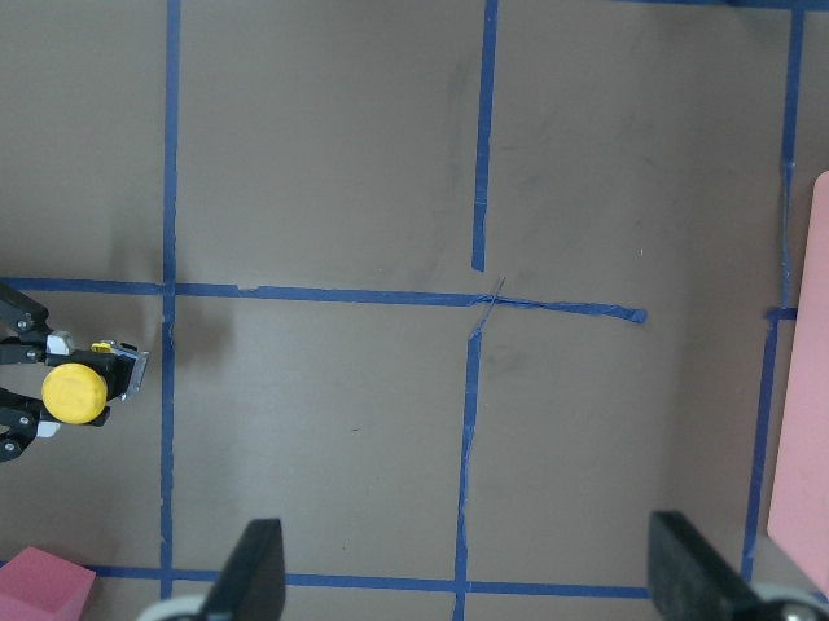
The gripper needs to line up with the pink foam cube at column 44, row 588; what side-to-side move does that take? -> Left 11.8 inches
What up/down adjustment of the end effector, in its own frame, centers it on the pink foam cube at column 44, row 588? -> Down 7.2 inches
